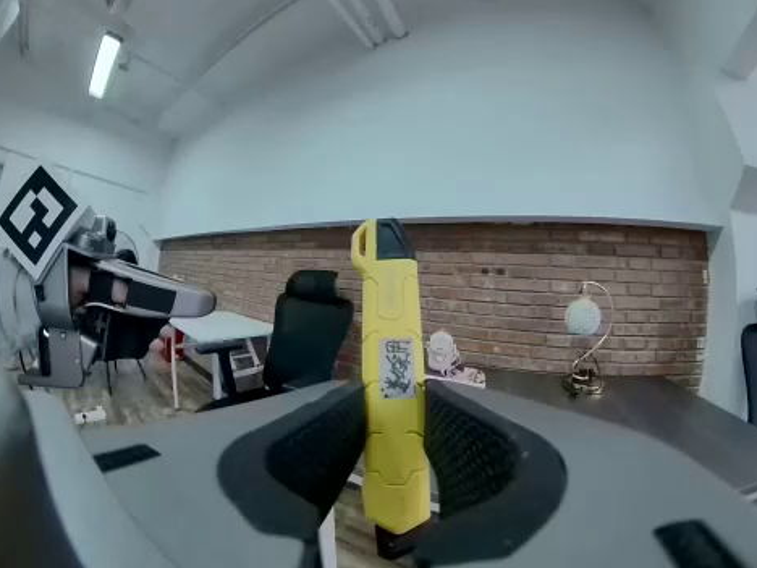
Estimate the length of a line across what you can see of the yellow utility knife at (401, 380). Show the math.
True size ~ 2.7 cm
Edges: (363, 382), (425, 379)
Size in pixels = sqrt((425 - 363)**2 + (382 - 379)**2) = 62 px
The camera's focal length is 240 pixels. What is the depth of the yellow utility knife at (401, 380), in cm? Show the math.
Depth = focal length * true size / size in pixels = 240 * 2.7 / 62 = 10.5 cm
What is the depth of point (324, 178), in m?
1.377
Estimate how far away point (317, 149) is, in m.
1.438
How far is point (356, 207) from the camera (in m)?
1.255
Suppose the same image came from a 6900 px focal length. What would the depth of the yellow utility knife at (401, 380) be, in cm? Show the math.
Depth = focal length * true size / size in pixels = 6900 * 2.7 / 62 = 300.5 cm
